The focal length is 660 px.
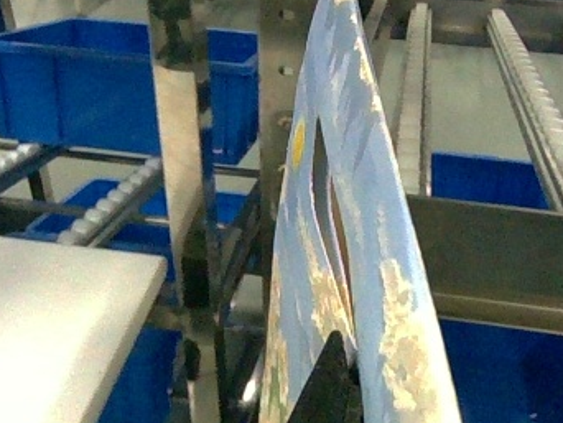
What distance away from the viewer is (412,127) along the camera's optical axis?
694 mm

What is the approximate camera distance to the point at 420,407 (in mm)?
70

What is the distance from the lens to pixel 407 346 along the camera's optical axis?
7.4 cm

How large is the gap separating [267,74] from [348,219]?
1.503 feet

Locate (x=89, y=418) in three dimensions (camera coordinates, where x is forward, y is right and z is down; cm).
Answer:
(50.6, -14.4, 15.7)

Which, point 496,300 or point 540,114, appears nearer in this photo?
point 496,300

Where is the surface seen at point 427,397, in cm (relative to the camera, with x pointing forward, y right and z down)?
(7.0, 1.5, 2.0)

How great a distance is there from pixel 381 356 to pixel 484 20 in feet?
3.992

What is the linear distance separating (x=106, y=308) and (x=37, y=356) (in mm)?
73

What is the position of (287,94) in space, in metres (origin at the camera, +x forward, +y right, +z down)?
(0.543, 0.005, -0.096)

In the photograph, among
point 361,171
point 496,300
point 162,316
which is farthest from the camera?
point 162,316

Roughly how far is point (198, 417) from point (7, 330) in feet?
0.985

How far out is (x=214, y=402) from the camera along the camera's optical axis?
775 millimetres

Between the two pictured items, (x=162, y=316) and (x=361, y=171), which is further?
(x=162, y=316)

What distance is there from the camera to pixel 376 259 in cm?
8.1

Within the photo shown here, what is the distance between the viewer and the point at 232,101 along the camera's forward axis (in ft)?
3.291

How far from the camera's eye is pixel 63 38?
1.261 m

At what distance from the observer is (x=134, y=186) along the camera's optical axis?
955 millimetres

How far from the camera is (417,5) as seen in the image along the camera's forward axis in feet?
3.897

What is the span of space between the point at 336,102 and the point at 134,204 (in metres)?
0.850

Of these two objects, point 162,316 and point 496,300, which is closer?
point 496,300

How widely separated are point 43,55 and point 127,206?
313 millimetres

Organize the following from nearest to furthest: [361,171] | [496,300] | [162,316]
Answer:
[361,171] < [496,300] < [162,316]
